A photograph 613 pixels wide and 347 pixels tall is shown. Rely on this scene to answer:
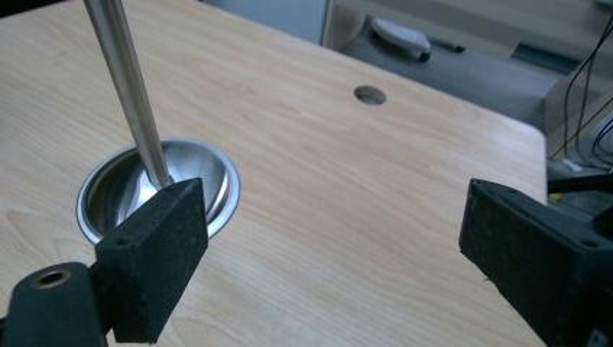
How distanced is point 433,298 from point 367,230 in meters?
0.08

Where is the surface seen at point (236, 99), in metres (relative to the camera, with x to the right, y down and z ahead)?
(-0.093, -0.099, 0.421)

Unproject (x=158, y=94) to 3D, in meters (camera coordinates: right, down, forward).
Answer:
(-0.192, -0.102, 0.407)

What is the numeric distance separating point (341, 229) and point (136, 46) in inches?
16.52

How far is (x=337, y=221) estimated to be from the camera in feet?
1.01

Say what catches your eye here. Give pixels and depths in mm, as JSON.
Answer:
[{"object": "pole", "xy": [126, 80], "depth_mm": 212}]

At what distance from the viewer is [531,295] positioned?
0.07 m

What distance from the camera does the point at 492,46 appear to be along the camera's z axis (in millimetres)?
1254

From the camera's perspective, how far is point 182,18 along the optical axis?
21.91 inches

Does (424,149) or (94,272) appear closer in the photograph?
(94,272)

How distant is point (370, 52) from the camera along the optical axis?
184.0 cm

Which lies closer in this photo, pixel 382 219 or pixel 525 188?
pixel 382 219

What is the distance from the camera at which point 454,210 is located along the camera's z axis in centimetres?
33.7

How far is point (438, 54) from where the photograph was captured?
1941 mm

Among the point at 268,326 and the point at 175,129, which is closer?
the point at 268,326

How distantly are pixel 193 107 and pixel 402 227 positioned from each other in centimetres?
28.9

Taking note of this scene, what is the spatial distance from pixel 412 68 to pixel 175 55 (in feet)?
5.21

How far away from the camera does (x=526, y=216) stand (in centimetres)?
7.3
